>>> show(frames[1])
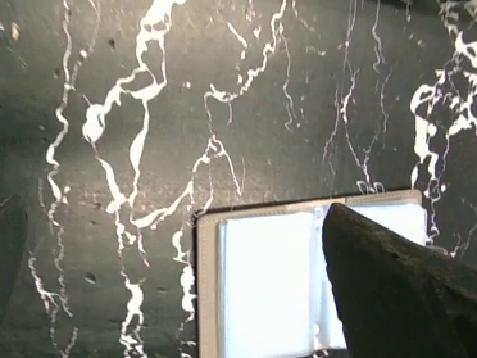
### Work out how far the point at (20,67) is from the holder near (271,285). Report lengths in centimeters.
~20 centimeters

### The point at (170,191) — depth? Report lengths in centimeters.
~30 centimeters

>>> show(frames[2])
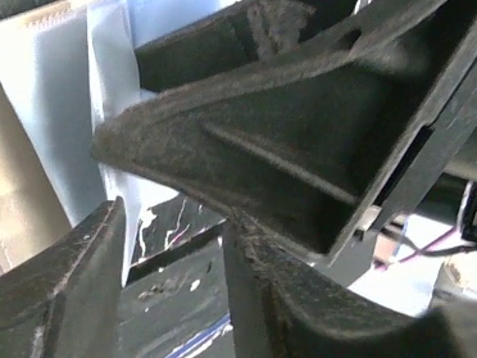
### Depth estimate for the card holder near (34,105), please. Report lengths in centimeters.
~16 centimeters

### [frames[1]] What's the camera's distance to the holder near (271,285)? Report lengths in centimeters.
~32 centimeters

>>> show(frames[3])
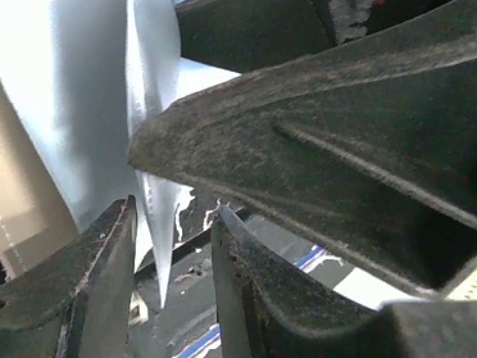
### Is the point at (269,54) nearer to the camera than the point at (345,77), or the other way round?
the point at (345,77)

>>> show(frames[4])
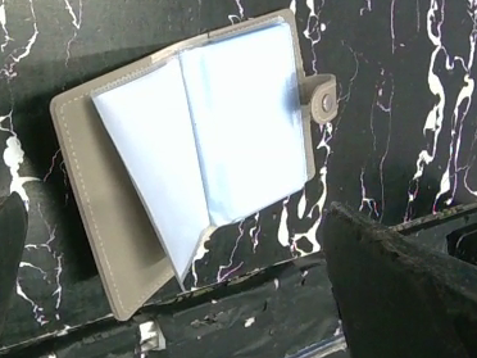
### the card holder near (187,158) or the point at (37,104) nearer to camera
the point at (37,104)

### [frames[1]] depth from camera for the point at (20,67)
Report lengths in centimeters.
~25 centimeters

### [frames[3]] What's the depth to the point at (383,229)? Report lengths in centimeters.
~12 centimeters

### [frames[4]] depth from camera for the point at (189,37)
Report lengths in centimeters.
~24 centimeters

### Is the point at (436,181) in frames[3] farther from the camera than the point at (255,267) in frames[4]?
no

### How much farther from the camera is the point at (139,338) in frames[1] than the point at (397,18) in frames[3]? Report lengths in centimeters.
15 centimeters

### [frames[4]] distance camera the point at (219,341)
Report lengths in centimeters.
~31 centimeters

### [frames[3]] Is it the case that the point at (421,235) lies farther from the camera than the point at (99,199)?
no

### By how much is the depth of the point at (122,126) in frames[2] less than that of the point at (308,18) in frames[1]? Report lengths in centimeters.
16 centimeters

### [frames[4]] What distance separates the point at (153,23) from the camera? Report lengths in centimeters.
~23 centimeters

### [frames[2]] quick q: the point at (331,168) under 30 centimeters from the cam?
yes

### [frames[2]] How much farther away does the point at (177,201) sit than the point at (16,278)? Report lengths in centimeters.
~18 centimeters

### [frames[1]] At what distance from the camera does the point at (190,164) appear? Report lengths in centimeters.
~30 centimeters

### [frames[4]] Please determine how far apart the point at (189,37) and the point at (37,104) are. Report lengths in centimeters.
~8 centimeters

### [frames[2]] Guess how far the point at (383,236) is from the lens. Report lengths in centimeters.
~55 centimeters

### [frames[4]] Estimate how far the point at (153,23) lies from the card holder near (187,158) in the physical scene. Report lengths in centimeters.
~7 centimeters

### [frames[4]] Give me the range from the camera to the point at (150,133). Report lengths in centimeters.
~22 centimeters

